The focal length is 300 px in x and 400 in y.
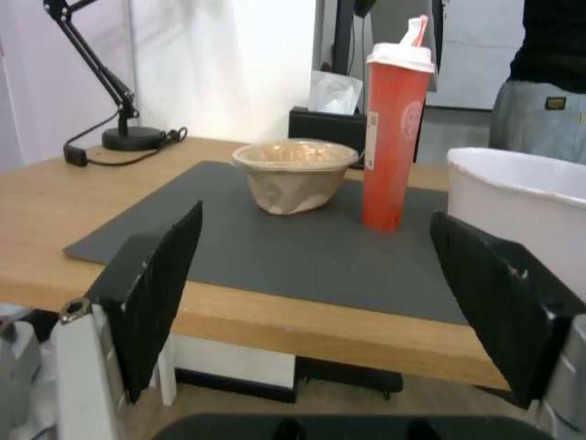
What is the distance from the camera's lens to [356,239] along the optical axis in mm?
404

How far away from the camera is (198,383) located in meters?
1.208

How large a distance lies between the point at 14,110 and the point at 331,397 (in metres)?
1.350

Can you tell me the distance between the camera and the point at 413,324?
272 millimetres

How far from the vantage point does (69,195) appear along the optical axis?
1.523 feet

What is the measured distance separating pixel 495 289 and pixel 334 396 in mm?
1268

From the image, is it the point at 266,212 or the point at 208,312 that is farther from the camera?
the point at 266,212

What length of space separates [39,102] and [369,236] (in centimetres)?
106.5

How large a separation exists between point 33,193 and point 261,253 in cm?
39.2

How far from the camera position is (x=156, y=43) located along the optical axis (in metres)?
0.874

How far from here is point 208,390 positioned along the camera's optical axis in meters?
1.205

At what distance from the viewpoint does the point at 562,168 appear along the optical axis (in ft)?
1.390

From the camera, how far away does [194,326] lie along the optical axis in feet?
0.910

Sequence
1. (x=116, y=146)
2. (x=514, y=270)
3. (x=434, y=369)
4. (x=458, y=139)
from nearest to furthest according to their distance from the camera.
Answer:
(x=514, y=270)
(x=434, y=369)
(x=116, y=146)
(x=458, y=139)

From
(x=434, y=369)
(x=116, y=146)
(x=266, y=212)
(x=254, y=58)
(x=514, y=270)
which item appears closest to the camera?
(x=514, y=270)

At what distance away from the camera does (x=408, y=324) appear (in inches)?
10.64

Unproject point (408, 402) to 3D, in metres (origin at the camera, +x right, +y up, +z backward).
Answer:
(0.493, -0.571, -1.229)

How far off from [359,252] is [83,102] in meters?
0.943

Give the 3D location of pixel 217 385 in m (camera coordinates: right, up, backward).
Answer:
(-0.302, -0.502, -1.200)

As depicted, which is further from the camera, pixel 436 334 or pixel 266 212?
pixel 266 212

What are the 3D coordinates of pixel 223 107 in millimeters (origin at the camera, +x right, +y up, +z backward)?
(-203, 255, -893)

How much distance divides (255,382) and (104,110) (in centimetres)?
89.5

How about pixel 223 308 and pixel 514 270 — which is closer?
pixel 514 270
